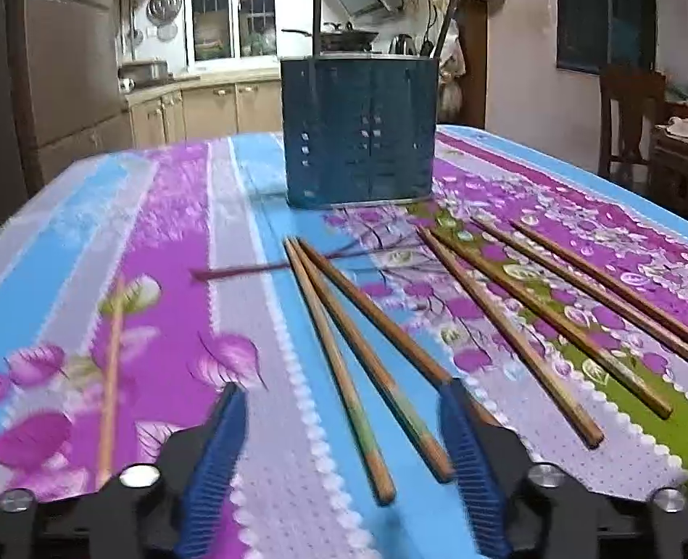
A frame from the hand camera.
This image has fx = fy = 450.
Operator: Point to the blue holder, then give the depth in m. If it isn't there, say "null".
Robot: (361, 133), 0.387 m
Operator: depth of the surface at (676, 34)
Robot: 1.628 m
Operator: Need depth of the lone chopstick at pixel (112, 358) from the camera. If it isn't there, say "null".
Robot: 0.220 m
Operator: What distance is the surface at (633, 482) from the camera at?
Robot: 0.140 m
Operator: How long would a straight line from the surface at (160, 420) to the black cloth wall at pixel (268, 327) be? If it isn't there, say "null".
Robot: null
